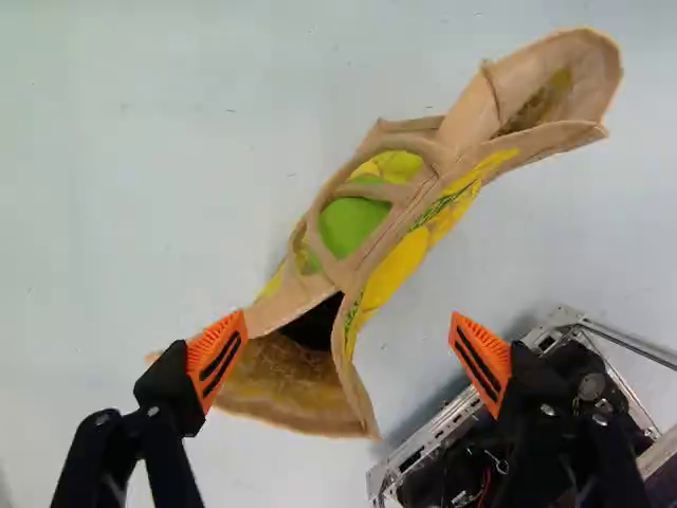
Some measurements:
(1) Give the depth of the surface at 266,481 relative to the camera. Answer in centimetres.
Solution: It's roughly 60 centimetres from the lens.
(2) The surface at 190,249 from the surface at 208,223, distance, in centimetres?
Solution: Around 6 centimetres.
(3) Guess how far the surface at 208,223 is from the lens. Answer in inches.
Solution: I'd say 20 inches.
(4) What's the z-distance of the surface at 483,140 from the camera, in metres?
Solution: 0.22 metres or so.
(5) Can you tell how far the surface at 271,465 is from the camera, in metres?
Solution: That's 0.60 metres.
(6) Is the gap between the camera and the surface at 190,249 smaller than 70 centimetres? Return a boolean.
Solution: true
